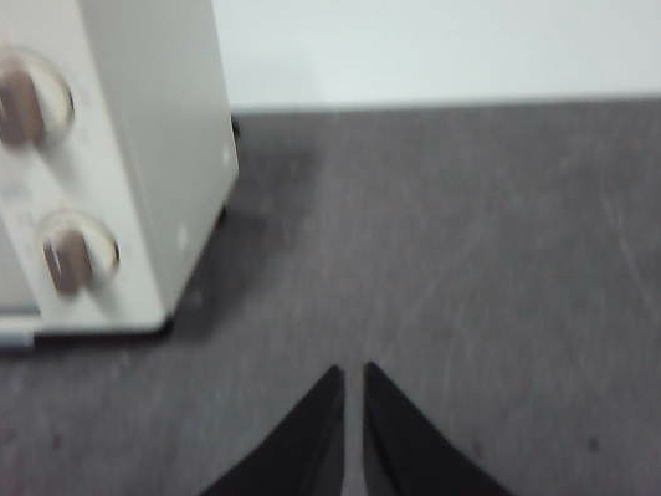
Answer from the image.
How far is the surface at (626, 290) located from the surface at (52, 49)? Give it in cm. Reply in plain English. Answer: The distance of the surface at (626, 290) from the surface at (52, 49) is about 34.0 cm.
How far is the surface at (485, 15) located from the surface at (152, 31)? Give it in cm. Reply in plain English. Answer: The distance of the surface at (485, 15) from the surface at (152, 31) is about 46.4 cm.
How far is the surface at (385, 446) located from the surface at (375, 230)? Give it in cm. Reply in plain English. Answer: The distance of the surface at (385, 446) from the surface at (375, 230) is about 35.2 cm.
